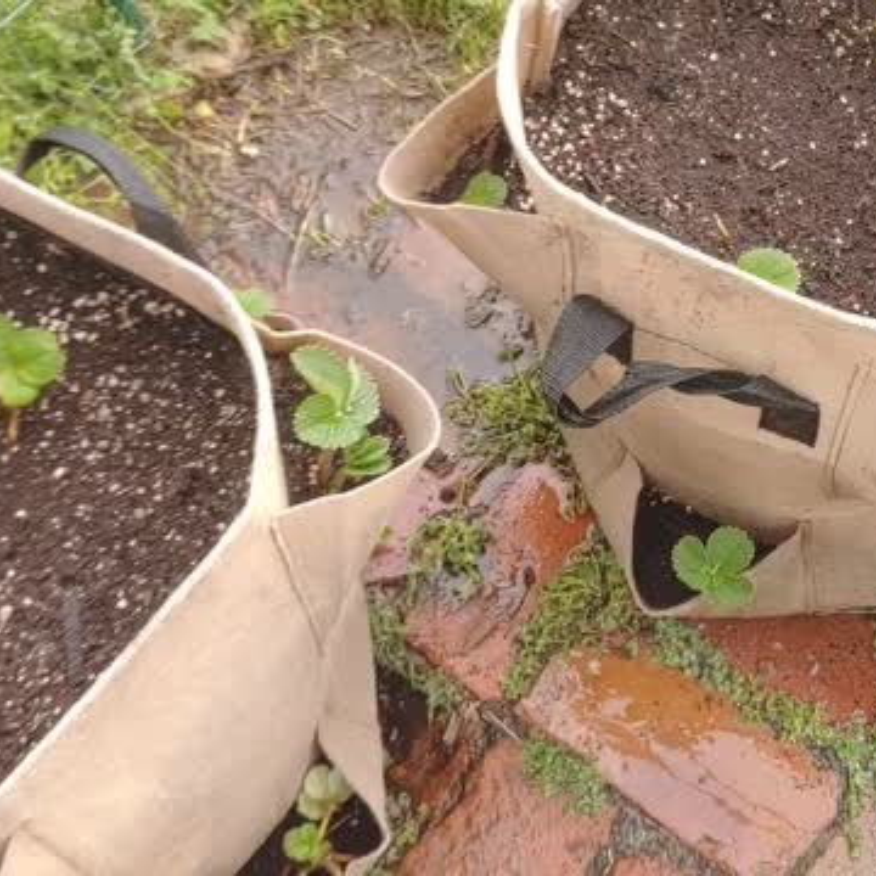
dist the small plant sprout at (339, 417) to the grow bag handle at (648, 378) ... 154 millimeters
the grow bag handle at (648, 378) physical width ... 28 millimeters
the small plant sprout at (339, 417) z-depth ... 949 millimeters
